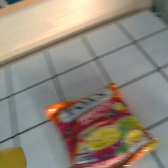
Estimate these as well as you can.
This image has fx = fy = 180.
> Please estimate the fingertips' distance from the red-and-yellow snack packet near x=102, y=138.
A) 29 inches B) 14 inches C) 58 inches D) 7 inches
D
